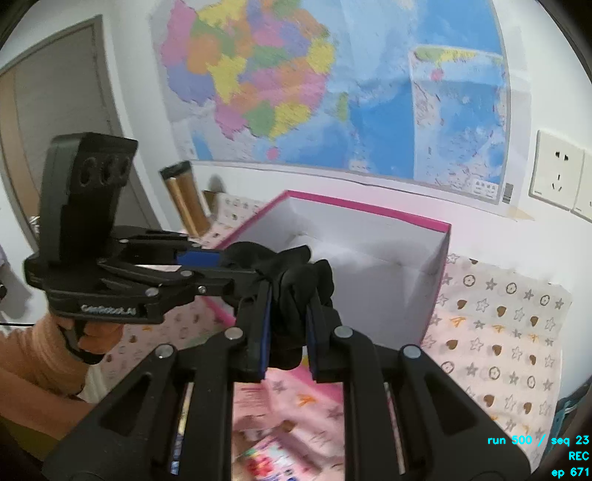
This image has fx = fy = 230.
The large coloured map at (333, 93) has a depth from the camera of 286 mm.
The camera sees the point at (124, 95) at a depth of 911 mm.
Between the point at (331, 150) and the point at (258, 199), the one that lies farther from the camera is the point at (258, 199).
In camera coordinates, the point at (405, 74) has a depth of 204 mm.
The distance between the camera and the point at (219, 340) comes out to 74 mm.
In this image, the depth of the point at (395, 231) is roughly 315 mm.
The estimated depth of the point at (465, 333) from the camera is 223 mm.
